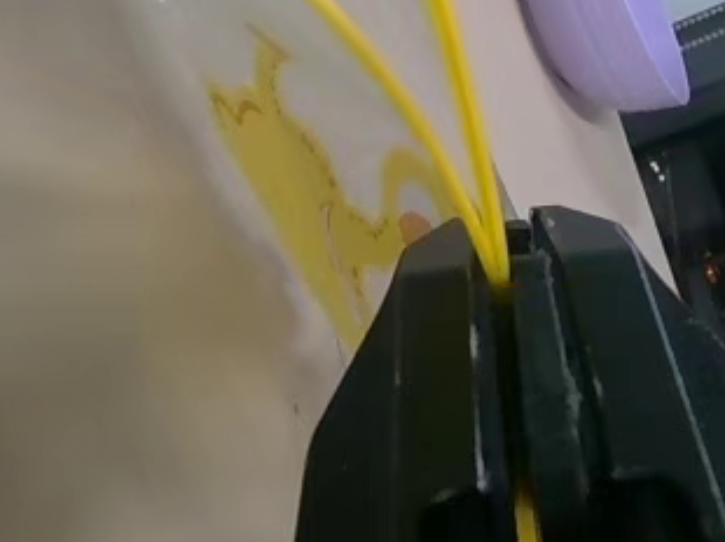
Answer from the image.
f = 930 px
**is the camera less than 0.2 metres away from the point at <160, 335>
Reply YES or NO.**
YES.

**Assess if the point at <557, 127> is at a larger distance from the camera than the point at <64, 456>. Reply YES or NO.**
YES.

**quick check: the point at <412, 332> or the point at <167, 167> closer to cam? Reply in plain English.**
The point at <412, 332> and the point at <167, 167> differ in depth, and the closer of them is the point at <412, 332>.

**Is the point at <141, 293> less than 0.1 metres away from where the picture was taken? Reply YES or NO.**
NO.

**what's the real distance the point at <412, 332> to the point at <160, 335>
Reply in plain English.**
Going straight from the point at <412, 332> to the point at <160, 335> covers 0.069 metres.

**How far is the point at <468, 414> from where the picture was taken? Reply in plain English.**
The point at <468, 414> is at a depth of 0.066 metres.

